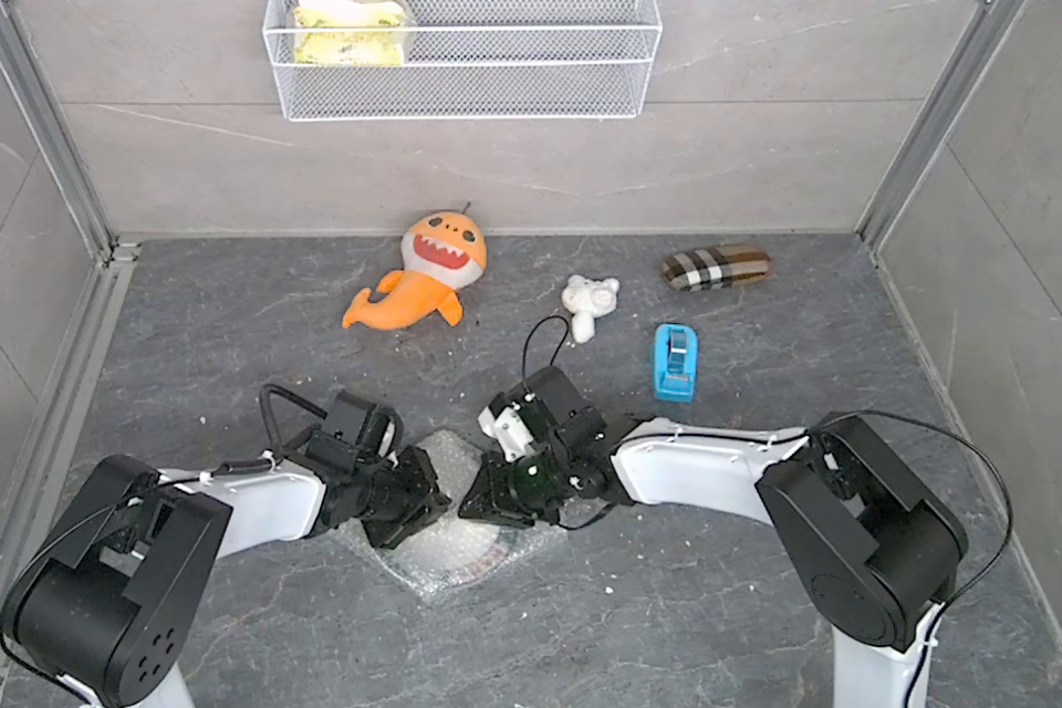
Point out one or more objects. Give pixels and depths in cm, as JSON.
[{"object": "orange shark plush toy", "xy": [443, 252], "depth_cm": 109.3}, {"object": "plaid brown pouch", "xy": [706, 267], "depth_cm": 114.5}, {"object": "blue tape dispenser", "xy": [677, 343], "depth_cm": 104.5}, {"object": "small white figurine", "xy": [586, 300], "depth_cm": 110.9}]
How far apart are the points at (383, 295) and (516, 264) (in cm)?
21.4
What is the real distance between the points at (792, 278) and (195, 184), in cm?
89.0
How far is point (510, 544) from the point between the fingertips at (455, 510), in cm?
7.4
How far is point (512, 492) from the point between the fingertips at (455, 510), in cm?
11.0
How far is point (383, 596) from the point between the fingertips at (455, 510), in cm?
12.3
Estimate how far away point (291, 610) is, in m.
0.88
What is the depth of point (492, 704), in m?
0.82
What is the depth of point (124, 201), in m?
1.22
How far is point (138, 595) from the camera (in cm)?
47.8
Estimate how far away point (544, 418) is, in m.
0.79
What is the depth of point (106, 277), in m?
1.23
